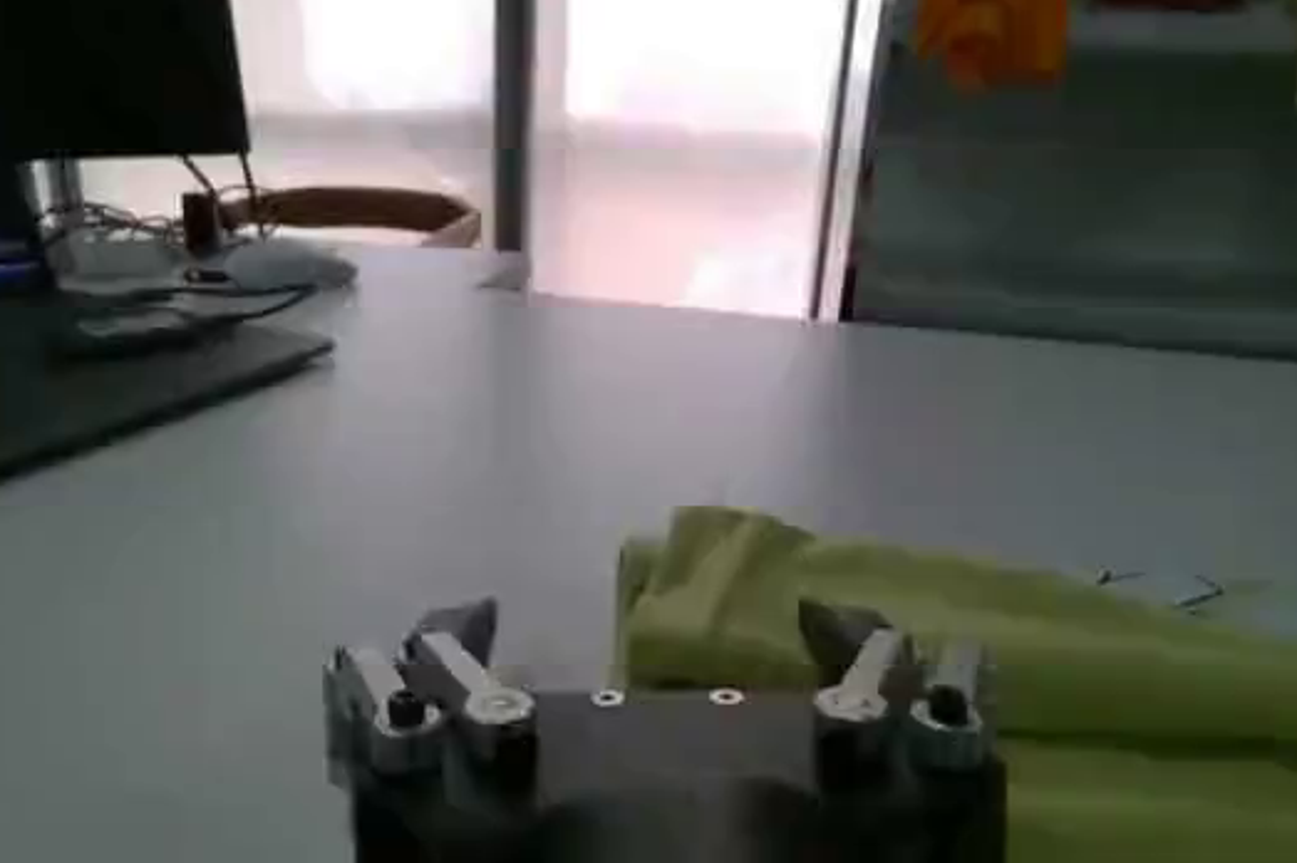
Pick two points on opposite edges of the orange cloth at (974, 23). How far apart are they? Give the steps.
True size ≈ 17.9 cm
Opposite edges: (918, 23), (1067, 23)
Size in pixels = 1067 − 918 = 149 px
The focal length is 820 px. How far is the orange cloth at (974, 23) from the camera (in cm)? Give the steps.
Depth = focal length × true size ÷ size in pixels = 820 × 17.9 ÷ 149 = 98.5 cm
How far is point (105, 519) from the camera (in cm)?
29.6
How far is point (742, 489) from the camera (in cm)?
34.6
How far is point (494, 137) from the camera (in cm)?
182.1
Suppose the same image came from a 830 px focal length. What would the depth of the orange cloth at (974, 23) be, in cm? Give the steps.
Depth = focal length × true size ÷ size in pixels = 830 × 17.9 ÷ 149 = 99.7 cm
